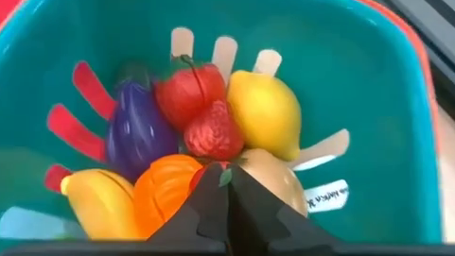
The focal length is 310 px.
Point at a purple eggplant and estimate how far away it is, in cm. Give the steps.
Pixel: (142, 136)
Opposite edges: (106, 145), (161, 113)
Size in pixels = sqrt((161 - 106)**2 + (145 - 113)**2) = 64 px
True size ~ 3.8 cm
Distance from the camera = focal length * true size / size in pixels = 310 * 3.8 / 64 = 18.4 cm
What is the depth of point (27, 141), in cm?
13.8
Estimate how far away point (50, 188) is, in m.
0.162
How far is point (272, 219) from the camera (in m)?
0.068
